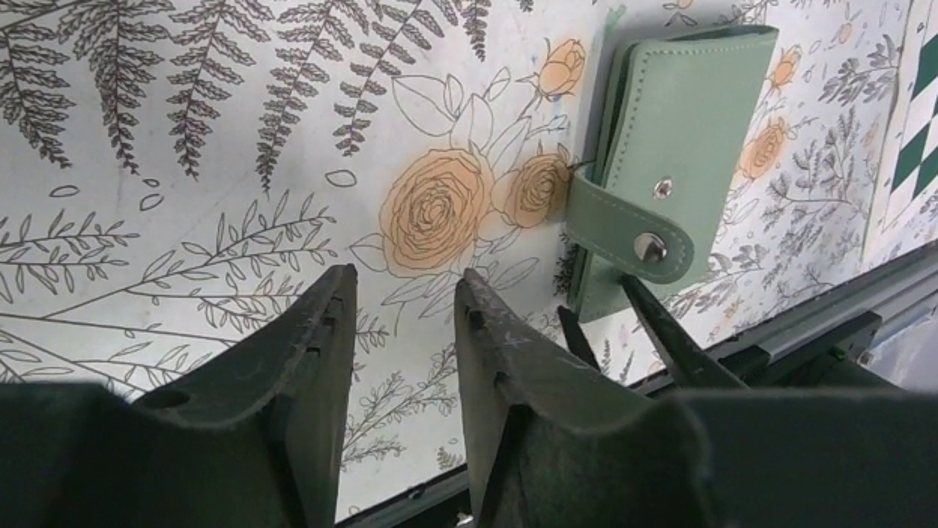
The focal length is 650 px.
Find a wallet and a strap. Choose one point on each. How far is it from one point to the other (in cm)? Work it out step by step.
Wallet: at (686, 81), depth ≈ 20.5 cm
Strap: at (606, 224), depth ≈ 20.1 cm
Gap in the image plane ≈ 5.3 cm
Depth gap = 20.5 - 20.1 = 0.4 cm
Straight-line distance = sqrt(gap in the image plane^2 + depth gap^2) = sqrt(5.3^2 + 0.4^2) = 5.3 cm
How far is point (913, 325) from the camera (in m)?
0.606
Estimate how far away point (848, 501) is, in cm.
3.0
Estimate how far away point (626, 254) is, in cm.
19.6
